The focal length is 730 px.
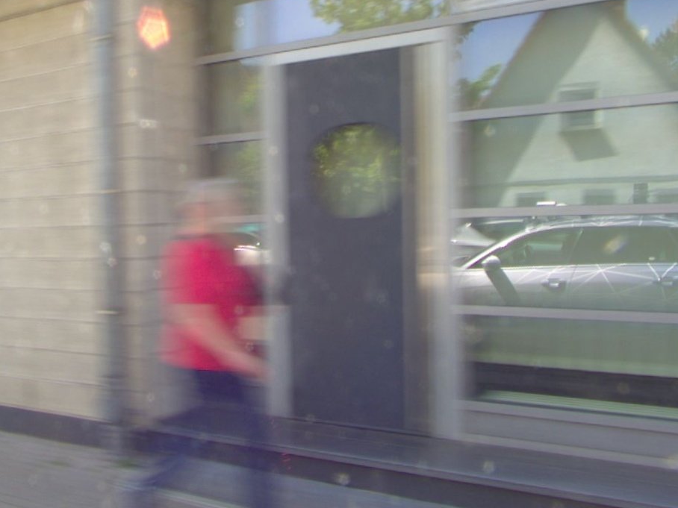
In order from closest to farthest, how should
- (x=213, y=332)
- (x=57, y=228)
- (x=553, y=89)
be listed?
1. (x=213, y=332)
2. (x=553, y=89)
3. (x=57, y=228)

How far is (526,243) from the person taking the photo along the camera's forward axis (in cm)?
442

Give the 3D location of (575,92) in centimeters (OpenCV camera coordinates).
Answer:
(125, -85, 423)

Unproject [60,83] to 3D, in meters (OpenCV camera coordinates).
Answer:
(-1.82, -1.08, 4.58)

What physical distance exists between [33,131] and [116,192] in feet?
2.97

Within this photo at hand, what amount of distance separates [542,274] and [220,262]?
6.49 ft

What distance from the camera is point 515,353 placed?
14.6 ft

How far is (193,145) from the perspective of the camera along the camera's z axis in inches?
192

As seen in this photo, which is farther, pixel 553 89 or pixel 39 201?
pixel 39 201

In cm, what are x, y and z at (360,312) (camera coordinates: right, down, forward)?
(11, 34, 453)

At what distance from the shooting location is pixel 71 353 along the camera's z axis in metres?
4.65

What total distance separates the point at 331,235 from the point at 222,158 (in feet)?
3.75

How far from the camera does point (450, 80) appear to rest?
14.0ft

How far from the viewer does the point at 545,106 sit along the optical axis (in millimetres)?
4106

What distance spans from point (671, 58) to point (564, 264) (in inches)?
45.0

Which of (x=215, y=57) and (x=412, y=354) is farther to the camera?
(x=215, y=57)

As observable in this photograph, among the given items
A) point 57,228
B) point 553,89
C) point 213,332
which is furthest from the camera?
point 57,228

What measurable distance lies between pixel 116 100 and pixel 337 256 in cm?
164

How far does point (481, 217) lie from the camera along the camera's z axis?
4221 mm

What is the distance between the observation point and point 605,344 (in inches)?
168

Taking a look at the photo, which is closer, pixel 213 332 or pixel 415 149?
pixel 213 332

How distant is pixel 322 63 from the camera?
178 inches

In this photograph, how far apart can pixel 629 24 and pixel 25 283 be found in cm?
396
